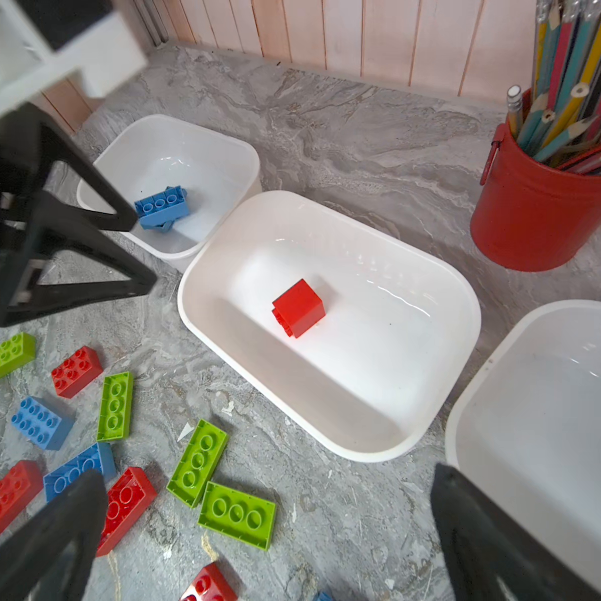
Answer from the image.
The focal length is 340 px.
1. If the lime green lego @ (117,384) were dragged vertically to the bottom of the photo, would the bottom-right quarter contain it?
No.
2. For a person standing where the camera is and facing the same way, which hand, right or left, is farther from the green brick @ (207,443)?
Right.
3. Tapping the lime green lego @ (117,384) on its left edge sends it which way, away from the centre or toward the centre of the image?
Toward the centre.
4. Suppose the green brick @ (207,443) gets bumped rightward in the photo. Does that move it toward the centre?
Yes.
